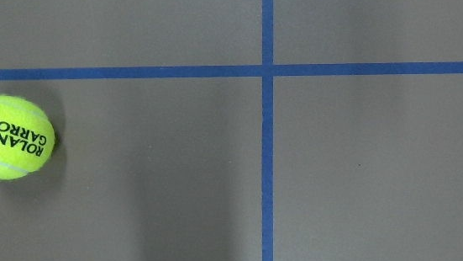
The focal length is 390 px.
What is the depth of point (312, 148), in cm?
34.9
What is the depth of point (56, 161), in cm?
35.9
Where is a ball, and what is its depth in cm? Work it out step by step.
Pixel: (27, 131)
Edge pixels: (27, 100), (27, 173)
Size in the image = 173 - 100 = 73 px
Actual size ≈ 6.1 cm
Depth = focal length * actual size / size in the image = 390 * 6.1 / 73 = 32.6 cm
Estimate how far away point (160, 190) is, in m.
0.356
